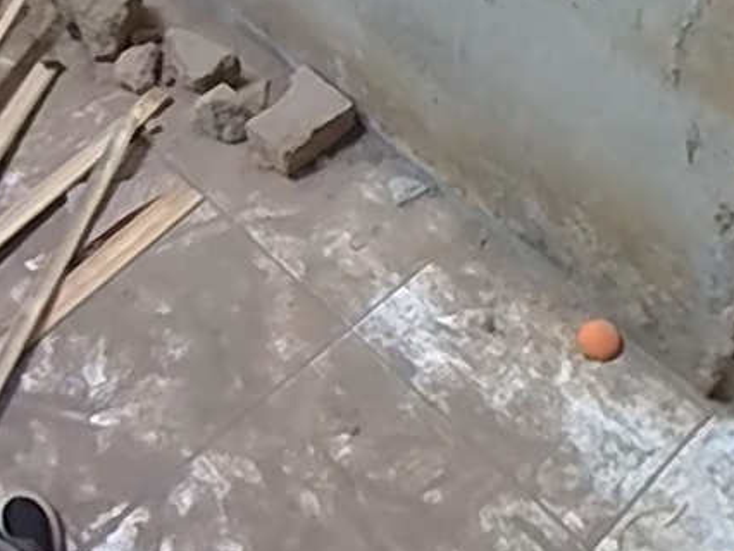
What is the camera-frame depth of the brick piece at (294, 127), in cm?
108.4
